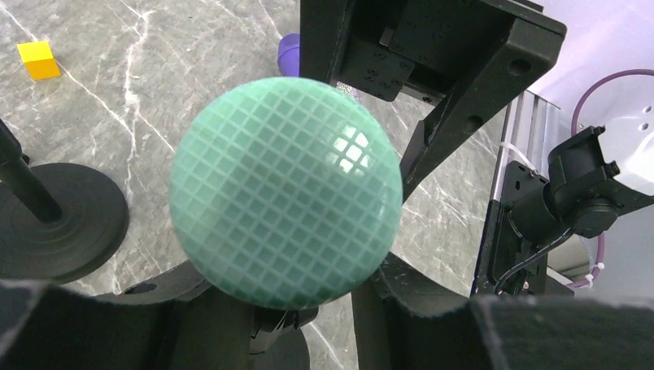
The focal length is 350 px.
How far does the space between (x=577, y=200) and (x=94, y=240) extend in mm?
447

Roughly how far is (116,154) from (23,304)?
1.185 ft

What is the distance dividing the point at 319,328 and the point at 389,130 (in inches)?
18.00

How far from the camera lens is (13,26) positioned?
0.378m

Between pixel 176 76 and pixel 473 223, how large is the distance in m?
0.402

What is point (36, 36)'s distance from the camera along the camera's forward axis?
0.380 m

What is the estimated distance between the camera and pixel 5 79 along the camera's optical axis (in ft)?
1.134

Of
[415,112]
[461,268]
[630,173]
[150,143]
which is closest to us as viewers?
[630,173]

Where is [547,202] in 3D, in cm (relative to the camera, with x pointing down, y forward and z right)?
(2.0, 39.8, 25.0)

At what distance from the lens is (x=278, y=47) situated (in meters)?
0.488

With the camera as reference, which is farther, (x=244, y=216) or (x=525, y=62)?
(x=525, y=62)

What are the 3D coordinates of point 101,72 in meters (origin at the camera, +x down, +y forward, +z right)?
(-0.125, 0.383, -0.252)

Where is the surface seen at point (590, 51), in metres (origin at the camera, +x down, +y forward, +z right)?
(-0.205, 0.541, 0.404)

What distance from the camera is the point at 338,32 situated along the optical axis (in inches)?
5.77

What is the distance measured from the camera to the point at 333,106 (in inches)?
2.65

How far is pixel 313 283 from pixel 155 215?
30.5 cm

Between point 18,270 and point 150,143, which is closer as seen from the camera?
point 18,270

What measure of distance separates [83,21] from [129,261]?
307 millimetres

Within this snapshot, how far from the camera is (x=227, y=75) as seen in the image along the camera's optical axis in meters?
0.436

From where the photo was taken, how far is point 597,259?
0.463 meters

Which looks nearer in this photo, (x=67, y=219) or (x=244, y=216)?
(x=244, y=216)

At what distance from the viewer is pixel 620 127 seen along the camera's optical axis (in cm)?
32.3

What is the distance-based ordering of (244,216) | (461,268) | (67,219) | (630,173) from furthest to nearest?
(461,268)
(630,173)
(67,219)
(244,216)
